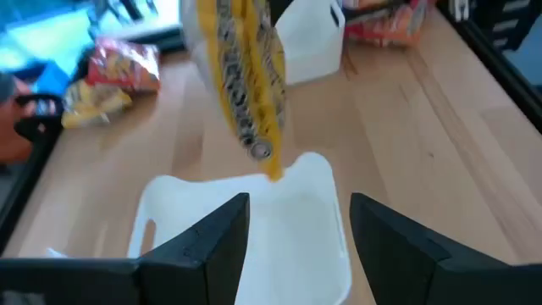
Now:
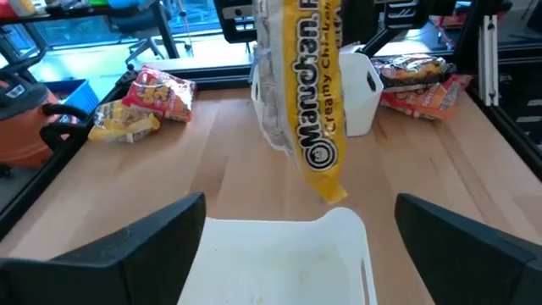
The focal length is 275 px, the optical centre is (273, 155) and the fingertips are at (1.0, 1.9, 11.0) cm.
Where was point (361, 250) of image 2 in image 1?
[330, 190]
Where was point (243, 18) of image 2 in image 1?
out of view
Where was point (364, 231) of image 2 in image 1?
[331, 174]
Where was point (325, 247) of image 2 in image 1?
[302, 190]
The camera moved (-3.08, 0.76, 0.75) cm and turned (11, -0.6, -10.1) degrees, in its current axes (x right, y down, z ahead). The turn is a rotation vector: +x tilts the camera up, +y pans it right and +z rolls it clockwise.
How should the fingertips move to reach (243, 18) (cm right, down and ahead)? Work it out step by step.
In image 1: out of view, so can't triangulate
Estimated depth ≈ 26.4 cm
Right of the camera = (x − centre x) × depth ÷ focal length = (243 − 273) × 26.4 ÷ 275 = -2.9 cm
Down from the camera = (y − centre y) × depth ÷ focal length = (18 − 155) × 26.4 ÷ 275 = -13.2 cm
From the fingertips = (right, down, depth) − fingertips = (-2.9, -13.2, 26.4) − (1.0, 1.9, 11.0) = (-3.9, -15.1, 15.4) cm
Would closing now pinch that exact spot? no
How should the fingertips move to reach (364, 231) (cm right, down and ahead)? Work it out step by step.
In image 1: (331, 174)
Lens distortion: small
Without the rotation = (331, 174) rotated by (-11, 0.6, 10.1) degrees = (327, 239)
Disparity in x = 327 − 364 = -37 px
Pixels from centre = 327 − 273 = 54 px
Depth = (focal length × move right − pixels from centre × move ahead) ÷ disparity = (275 × (-3.08) − 54 × 0.75) ÷ (-37) = (-847 − 40.5) ÷ (-37) = -887.5 ÷ (-37) = 24.0 cm
Right of the camera = (x − centre x) × depth ÷ focal length = (364 − 273) × 24.0 ÷ 275 = 7.9 cm
Down from the camera = (y − centre y) × depth ÷ focal length = (231 − 155) × 24.0 ÷ 275 = 6.6 cm
From the fingertips = (right, down, depth) − fingertips = (7.9, 6.6, 24.0) − (1.0, 1.9, 11.0) = (6.9, 4.7, 13.0) cm
Would closing now pinch that exact spot? no
